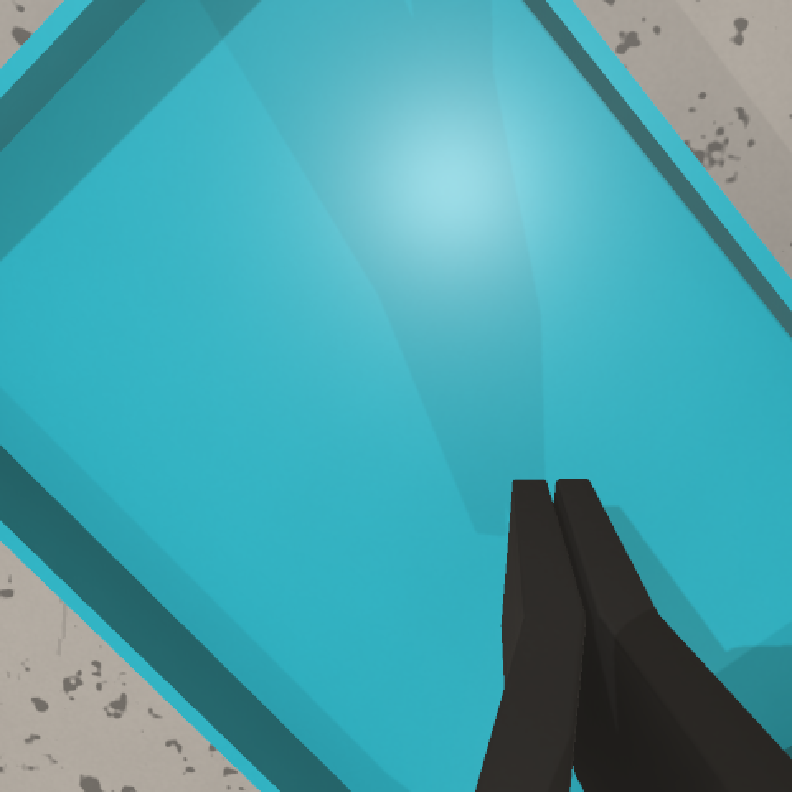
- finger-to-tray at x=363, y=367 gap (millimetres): 33
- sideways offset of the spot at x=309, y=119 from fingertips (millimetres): 28 to the left
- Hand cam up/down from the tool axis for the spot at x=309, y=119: up
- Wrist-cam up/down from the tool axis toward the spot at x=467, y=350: up
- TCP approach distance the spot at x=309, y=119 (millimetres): 23
